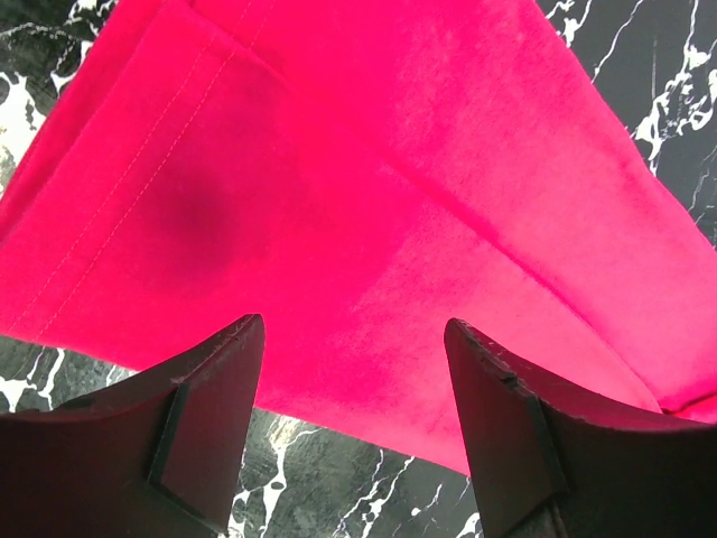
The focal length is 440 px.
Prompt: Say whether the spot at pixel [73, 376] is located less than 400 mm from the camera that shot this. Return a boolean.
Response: true

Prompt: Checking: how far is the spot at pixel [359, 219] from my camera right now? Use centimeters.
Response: 18.1 cm

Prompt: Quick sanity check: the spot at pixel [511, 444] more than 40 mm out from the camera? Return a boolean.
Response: true

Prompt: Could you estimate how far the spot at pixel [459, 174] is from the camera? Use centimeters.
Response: 19.8 cm

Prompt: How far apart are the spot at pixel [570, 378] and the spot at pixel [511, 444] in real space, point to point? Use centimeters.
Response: 21.4 cm

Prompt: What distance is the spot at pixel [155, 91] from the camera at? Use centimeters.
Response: 13.5 cm

